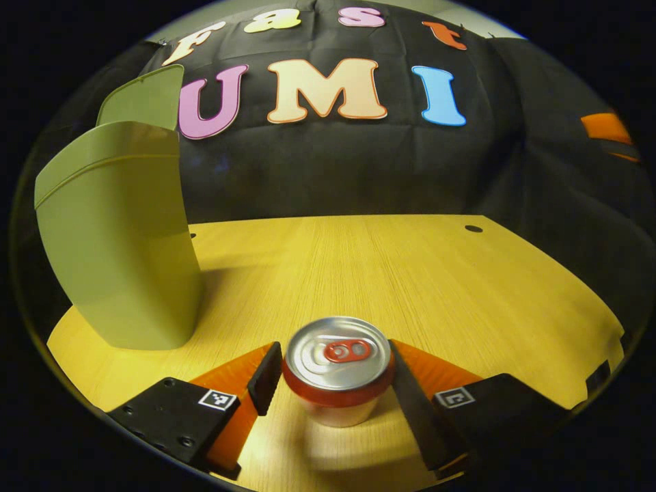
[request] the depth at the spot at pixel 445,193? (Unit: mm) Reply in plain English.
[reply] The spot at pixel 445,193 appears at a camera distance of 603mm.
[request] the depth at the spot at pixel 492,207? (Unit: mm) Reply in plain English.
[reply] The spot at pixel 492,207 appears at a camera distance of 543mm.
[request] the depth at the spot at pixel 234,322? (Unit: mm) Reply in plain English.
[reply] The spot at pixel 234,322 appears at a camera distance of 247mm.
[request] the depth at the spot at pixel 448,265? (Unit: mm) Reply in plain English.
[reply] The spot at pixel 448,265 appears at a camera distance of 351mm.
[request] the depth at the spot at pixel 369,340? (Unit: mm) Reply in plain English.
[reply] The spot at pixel 369,340 appears at a camera distance of 114mm.
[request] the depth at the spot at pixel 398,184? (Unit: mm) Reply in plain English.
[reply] The spot at pixel 398,184 appears at a camera distance of 630mm.
